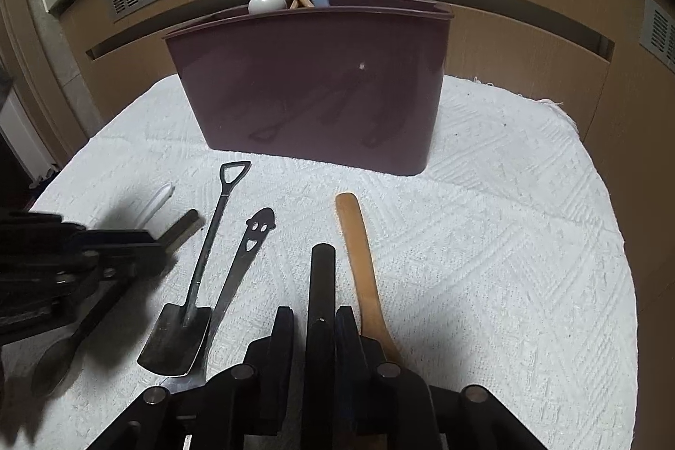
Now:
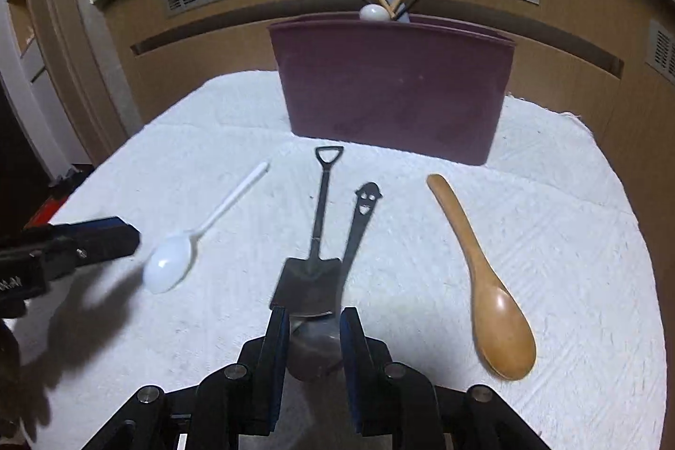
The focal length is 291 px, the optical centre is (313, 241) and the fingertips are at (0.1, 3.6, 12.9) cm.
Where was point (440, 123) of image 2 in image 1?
[365, 124]
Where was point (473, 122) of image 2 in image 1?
[403, 120]
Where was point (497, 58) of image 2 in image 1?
[428, 38]
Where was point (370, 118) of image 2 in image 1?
[286, 123]
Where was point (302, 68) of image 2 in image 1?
[205, 75]
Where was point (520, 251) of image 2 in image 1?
[443, 297]
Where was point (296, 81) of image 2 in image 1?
[200, 90]
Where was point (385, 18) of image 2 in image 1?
[275, 8]
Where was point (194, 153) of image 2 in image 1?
[117, 174]
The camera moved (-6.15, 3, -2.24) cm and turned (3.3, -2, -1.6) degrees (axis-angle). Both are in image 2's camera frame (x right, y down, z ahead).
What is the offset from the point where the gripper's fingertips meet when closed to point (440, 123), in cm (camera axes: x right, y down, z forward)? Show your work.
In image 1: (365, 124)
Lens distortion: too large to triangulate
Depth ≈ 18.9 cm
Right of the camera ≈ 9.4 cm
Down from the camera ≈ -8.8 cm
Offset = (right, down, depth) - fingertips = (9.4, -8.8, 18.9) - (0.1, 3.6, 12.9) = (9.3, -12.4, 6.0) cm
Would closing now pinch that exact spot? no
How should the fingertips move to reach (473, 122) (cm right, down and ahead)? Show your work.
In image 1: (403, 120)
Lens distortion: too large to triangulate
Depth ≈ 17.5 cm
Right of the camera ≈ 11.5 cm
Down from the camera ≈ -8.6 cm
Offset = (right, down, depth) - fingertips = (11.5, -8.6, 17.5) - (0.1, 3.6, 12.9) = (11.4, -12.2, 4.6) cm
Would closing now pinch that exact spot? no
